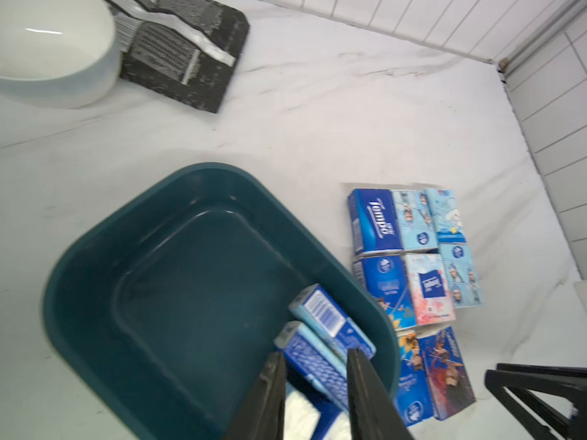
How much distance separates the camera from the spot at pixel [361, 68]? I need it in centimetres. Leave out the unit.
39.5
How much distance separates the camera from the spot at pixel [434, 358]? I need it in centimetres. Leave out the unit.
25.7
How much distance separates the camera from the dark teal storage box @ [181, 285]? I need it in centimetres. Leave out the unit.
23.3
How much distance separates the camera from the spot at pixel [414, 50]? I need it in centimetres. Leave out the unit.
45.5
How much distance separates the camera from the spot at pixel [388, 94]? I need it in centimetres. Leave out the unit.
39.7
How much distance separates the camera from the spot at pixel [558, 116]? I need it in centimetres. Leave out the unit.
45.6
